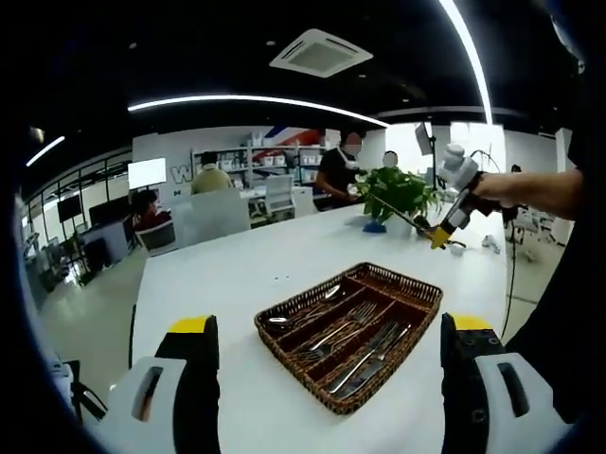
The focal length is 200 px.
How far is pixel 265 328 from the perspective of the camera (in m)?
0.354

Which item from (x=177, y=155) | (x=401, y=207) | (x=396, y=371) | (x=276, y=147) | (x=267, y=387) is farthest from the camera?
(x=276, y=147)

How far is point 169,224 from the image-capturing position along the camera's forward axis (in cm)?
136.7

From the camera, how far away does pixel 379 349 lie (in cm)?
31.4

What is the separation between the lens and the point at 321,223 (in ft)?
3.779

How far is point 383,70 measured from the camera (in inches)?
92.26

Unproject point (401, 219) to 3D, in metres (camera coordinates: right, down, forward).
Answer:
(0.368, -0.059, 0.868)

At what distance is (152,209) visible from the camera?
1.337 metres

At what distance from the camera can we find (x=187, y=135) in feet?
11.416

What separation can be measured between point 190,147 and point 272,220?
3.070 m

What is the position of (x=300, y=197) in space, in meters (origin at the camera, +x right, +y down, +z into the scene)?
(-0.342, -0.567, 3.142)

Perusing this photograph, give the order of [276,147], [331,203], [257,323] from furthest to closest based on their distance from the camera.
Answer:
[276,147], [331,203], [257,323]

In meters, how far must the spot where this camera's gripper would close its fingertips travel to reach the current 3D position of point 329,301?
0.361

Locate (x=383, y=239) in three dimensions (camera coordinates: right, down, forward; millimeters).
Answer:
(279, 32, 870)

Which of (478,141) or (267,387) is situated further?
(478,141)

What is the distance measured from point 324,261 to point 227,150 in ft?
15.130

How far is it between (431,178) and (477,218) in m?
1.044

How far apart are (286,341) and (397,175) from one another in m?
0.792

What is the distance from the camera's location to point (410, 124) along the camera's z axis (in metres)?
4.634

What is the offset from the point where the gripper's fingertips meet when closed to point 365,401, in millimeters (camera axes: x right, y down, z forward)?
(66, 199, 87)

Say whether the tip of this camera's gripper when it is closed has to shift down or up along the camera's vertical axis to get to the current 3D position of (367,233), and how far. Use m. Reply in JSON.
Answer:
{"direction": "up", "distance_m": 0.048}

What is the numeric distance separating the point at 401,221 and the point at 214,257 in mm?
834

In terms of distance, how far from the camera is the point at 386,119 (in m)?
5.053

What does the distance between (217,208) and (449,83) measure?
4.142m

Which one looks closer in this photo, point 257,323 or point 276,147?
point 257,323

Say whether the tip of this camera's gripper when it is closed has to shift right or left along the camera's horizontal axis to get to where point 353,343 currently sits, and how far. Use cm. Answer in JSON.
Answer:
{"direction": "right", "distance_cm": 5.8}

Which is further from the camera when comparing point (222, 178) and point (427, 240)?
point (222, 178)
